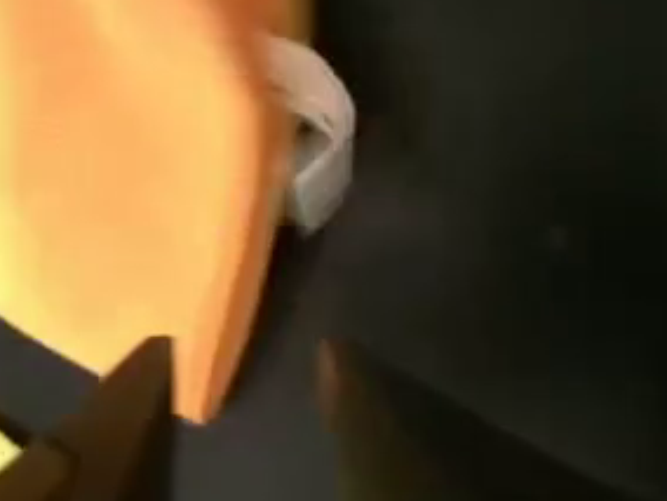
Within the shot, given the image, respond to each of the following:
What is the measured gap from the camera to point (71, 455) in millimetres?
66

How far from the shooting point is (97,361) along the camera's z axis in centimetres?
17.4

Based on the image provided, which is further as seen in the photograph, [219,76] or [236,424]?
[236,424]

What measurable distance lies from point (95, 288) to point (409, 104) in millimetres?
81

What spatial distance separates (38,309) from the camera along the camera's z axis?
0.174 m

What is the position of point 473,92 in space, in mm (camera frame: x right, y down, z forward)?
(28, -33, 166)

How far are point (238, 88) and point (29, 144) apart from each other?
0.056m

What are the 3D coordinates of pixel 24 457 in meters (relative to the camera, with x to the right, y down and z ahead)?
(-0.028, 0.019, 0.066)

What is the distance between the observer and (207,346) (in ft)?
0.554

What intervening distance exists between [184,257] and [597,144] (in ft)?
0.284

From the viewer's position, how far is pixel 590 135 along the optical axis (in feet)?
0.534

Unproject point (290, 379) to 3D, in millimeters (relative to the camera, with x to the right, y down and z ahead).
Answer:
(-11, 30, 177)

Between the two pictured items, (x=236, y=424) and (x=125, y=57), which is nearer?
(x=125, y=57)

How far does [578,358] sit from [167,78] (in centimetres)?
10.1

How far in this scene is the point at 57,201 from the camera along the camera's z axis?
0.169 meters

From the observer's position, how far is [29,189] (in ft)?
0.556

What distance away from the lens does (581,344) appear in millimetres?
165

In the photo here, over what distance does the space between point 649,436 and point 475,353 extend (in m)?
0.035

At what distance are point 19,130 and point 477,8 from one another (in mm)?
104

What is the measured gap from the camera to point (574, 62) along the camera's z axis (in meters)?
0.163
